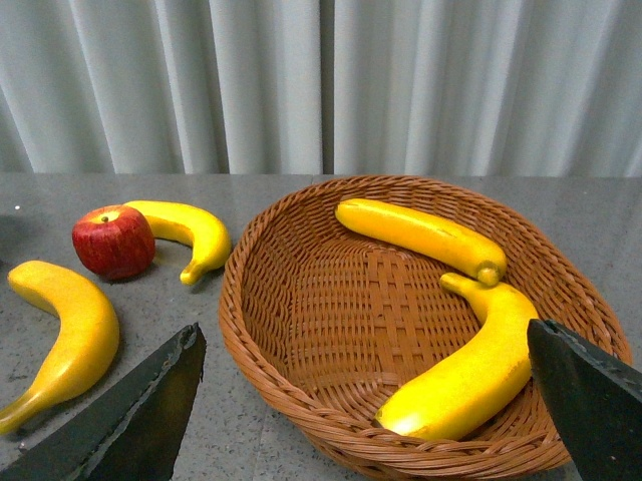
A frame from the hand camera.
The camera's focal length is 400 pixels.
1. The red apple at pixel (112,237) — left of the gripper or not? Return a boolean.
True
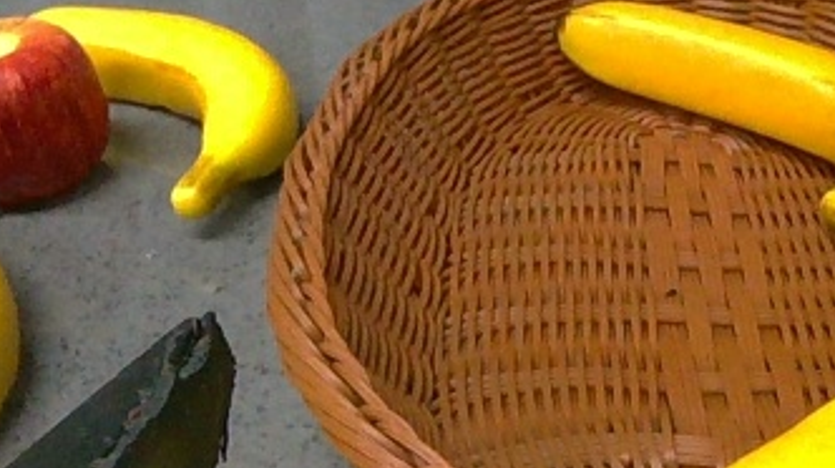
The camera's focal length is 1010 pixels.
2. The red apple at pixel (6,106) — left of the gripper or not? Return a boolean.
True
